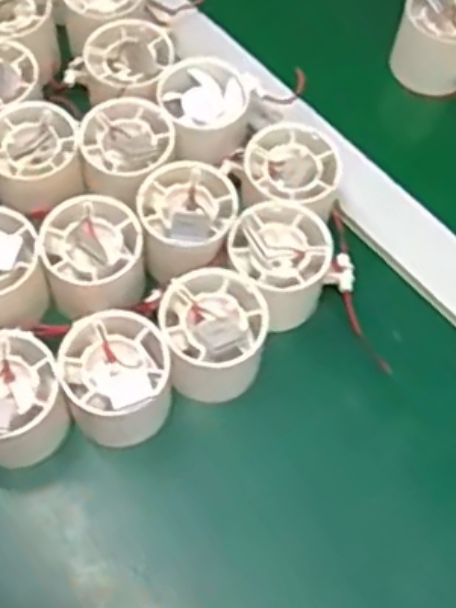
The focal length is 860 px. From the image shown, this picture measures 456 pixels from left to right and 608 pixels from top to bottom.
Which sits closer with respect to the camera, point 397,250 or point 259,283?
point 259,283

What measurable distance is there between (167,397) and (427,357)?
0.472ft

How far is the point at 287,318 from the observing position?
18.79 inches

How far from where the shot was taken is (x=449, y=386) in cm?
47.3

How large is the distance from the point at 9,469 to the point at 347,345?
191 millimetres

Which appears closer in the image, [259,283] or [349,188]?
[259,283]

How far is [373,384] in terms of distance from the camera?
471mm

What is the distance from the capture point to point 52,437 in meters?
0.448

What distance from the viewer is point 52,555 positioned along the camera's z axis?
42.4cm

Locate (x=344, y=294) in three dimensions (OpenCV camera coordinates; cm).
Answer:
(6.4, -0.6, 48.0)

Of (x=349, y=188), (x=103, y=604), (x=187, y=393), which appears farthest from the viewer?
(x=349, y=188)

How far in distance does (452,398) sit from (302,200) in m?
0.133

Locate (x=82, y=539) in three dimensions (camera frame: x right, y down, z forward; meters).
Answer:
(-0.072, 0.115, 0.430)

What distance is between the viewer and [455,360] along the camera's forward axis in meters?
0.480

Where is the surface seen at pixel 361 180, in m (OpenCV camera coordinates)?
(0.080, -0.075, 0.519)

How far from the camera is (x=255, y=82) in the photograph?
20.20 inches

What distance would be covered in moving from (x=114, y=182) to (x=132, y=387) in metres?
0.119

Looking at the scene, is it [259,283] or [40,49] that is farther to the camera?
[40,49]

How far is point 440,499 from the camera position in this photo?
45.7cm

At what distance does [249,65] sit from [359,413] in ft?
0.709

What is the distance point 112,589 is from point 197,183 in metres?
0.214

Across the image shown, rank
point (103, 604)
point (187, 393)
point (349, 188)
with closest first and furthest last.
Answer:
point (103, 604) → point (187, 393) → point (349, 188)

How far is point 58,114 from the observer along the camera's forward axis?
1.592 feet
